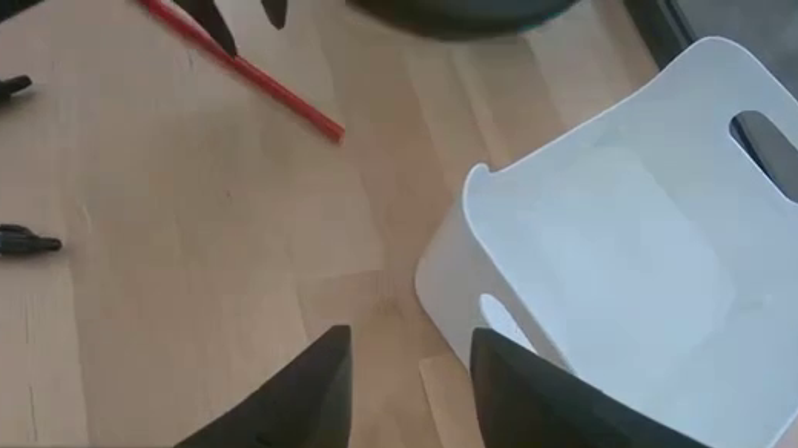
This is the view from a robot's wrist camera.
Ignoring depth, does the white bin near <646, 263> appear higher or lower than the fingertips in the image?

Higher.

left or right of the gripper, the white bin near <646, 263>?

Right.

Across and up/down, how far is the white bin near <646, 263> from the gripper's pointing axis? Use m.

Right: 0.149m / down: 0.037m.

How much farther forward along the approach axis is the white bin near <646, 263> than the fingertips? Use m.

Around 0.174m.

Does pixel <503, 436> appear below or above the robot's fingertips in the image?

Below.

